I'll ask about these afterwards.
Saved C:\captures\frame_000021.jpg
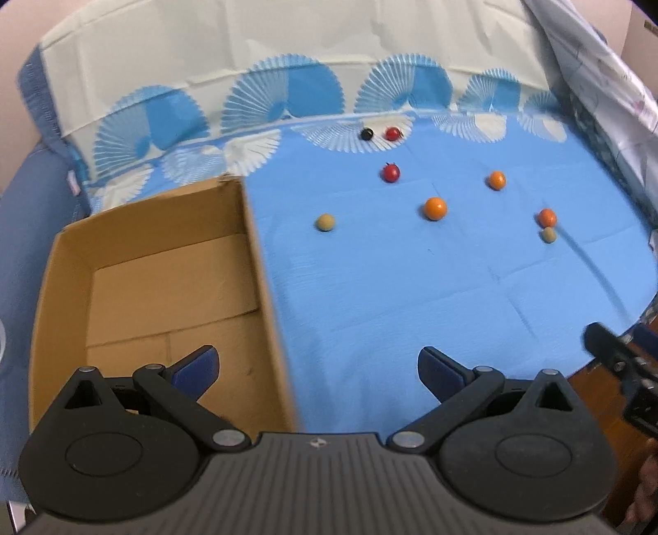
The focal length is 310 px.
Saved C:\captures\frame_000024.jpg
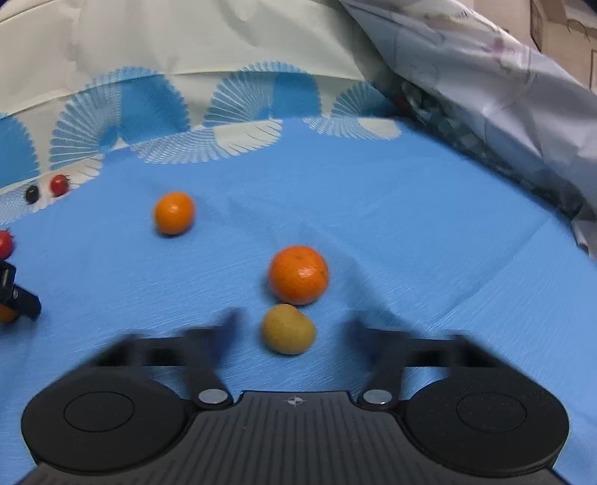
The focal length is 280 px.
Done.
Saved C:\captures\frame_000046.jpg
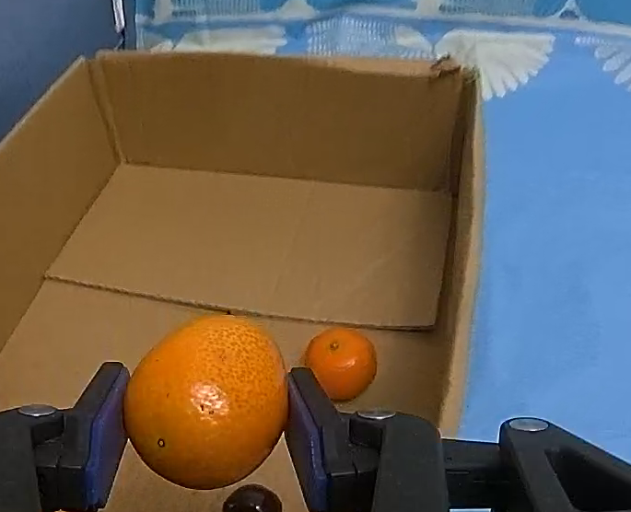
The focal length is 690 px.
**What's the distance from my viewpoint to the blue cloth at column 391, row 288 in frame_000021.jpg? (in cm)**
40.6 centimeters from the camera.

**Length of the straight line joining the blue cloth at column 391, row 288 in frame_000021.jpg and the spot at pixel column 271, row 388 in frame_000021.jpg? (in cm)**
Around 20.4 centimeters, point to point.

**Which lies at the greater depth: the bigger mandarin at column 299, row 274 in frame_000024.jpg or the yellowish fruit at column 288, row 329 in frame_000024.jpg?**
That's the bigger mandarin.

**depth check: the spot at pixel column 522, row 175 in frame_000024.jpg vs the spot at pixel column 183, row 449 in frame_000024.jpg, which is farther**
the spot at pixel column 522, row 175 in frame_000024.jpg

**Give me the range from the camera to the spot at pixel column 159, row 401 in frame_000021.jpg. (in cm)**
7.1 centimeters or so.

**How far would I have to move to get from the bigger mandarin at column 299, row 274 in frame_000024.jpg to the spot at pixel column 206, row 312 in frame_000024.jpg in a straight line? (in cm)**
About 6.0 centimeters, straight-line.

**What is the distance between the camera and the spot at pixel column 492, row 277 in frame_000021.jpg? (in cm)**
Depth: 40.8 centimeters.

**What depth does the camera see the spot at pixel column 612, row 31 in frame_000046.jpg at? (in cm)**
That's 66.5 centimeters.

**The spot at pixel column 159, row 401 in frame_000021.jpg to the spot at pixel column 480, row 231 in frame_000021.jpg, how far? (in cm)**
I get 50.7 centimeters.

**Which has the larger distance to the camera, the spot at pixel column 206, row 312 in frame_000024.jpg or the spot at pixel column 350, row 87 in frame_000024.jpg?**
The spot at pixel column 350, row 87 in frame_000024.jpg, I'd say.

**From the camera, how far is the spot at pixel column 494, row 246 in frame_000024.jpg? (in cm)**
It's 22.8 centimeters away.

